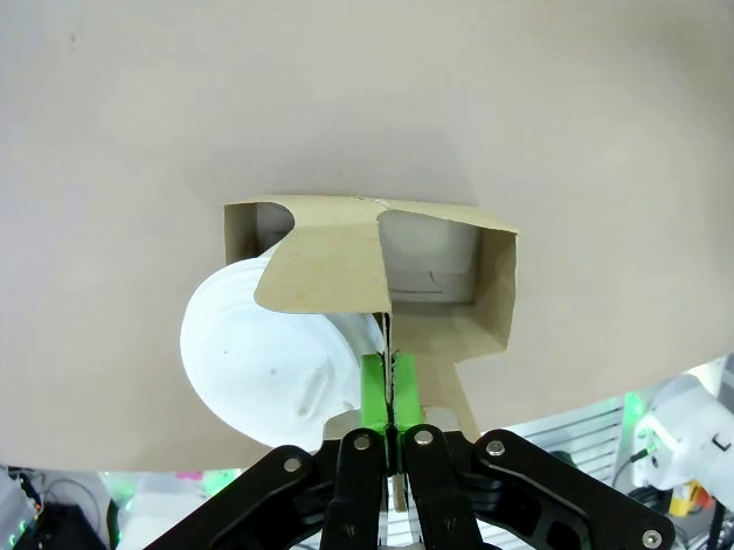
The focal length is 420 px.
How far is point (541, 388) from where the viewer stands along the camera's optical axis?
0.383m

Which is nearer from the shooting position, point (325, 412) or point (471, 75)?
point (325, 412)

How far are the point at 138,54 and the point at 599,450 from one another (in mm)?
818

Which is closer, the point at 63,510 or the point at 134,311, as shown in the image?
the point at 134,311

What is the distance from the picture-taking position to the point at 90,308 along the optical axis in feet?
1.102

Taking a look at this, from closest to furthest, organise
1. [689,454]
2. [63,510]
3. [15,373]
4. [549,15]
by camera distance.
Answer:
[549,15] → [15,373] → [689,454] → [63,510]

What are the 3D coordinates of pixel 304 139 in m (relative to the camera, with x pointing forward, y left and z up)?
(0.317, 0.049, 0.106)

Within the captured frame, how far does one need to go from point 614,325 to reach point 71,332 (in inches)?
21.08

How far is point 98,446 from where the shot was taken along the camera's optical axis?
369mm

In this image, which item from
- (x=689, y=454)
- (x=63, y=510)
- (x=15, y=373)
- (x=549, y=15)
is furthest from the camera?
(x=63, y=510)

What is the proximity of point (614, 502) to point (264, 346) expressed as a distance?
5.42 inches

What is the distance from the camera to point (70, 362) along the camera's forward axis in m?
0.346

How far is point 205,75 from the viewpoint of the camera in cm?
29.9

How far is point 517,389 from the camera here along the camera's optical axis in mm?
381

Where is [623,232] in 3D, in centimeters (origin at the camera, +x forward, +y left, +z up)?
(35.1, -24.4, 4.1)

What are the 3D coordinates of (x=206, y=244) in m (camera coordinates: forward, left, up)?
(0.331, 0.132, 0.025)

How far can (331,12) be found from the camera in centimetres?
29.3

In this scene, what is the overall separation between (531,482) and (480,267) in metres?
0.269

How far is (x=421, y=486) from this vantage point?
0.269 feet

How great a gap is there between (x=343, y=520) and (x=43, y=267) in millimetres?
397

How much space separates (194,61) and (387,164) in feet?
0.595

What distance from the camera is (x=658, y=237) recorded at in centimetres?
35.5

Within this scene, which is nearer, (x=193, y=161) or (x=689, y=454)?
(x=193, y=161)
